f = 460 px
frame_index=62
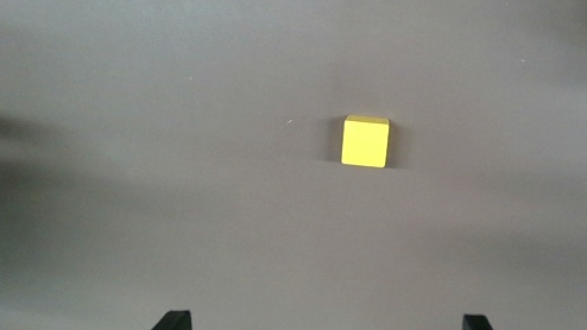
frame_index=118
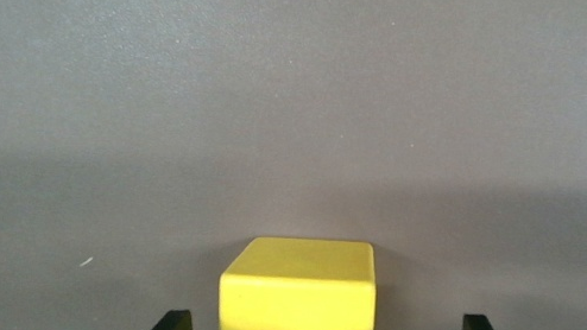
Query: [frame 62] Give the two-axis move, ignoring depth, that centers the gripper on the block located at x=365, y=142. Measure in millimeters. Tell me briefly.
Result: Correction is 18 millimeters to the right and 36 millimeters up.
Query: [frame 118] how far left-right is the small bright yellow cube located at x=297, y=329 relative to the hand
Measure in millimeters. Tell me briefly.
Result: Estimate: 10 millimeters to the left.
